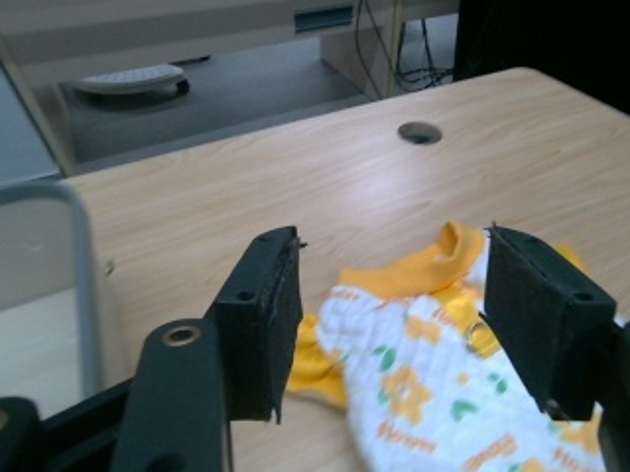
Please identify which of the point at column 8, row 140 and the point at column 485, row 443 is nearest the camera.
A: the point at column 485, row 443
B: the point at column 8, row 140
A: the point at column 485, row 443

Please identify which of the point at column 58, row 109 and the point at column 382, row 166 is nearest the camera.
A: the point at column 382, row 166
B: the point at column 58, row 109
A: the point at column 382, row 166

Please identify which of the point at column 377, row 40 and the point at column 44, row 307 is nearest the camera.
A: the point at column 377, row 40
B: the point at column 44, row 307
B: the point at column 44, row 307

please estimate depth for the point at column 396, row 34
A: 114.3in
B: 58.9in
B: 58.9in

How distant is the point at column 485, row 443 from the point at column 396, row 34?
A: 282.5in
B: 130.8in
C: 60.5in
C: 60.5in

